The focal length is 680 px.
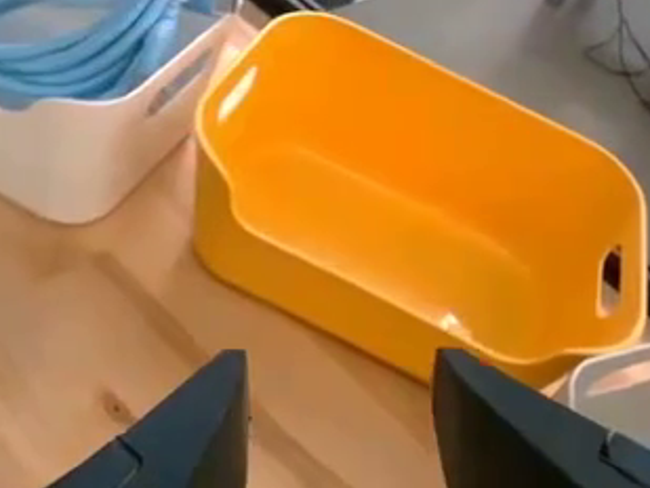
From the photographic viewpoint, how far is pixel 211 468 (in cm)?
7.2

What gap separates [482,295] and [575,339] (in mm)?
64

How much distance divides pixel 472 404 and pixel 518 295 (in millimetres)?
297

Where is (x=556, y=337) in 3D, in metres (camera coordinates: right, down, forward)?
(0.113, 0.046, 0.341)

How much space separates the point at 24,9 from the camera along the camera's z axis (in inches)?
14.32

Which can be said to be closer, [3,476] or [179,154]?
[3,476]

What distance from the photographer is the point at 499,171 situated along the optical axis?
0.38 meters

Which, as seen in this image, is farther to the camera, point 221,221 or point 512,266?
point 512,266

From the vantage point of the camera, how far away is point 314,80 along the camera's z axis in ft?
1.23

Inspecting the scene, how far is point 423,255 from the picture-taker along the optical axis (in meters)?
0.38

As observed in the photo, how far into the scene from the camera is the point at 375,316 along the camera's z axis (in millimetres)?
294

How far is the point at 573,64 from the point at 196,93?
2.59m

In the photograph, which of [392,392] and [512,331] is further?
[512,331]

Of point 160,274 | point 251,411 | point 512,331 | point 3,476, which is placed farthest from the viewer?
point 512,331

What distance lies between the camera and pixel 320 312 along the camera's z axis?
1.010 feet

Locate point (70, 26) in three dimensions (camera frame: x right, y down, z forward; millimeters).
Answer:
(-140, -119, 373)

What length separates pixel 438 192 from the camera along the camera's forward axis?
396 mm

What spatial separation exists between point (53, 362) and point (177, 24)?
164 millimetres

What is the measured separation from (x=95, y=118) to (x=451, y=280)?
0.20 metres

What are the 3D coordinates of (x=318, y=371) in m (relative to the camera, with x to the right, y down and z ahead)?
(-0.003, 0.058, 0.310)

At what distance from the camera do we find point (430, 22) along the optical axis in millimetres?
2521

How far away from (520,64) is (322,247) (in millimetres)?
2375

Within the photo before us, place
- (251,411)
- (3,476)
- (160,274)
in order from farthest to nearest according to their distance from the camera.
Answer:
(160,274) > (251,411) > (3,476)
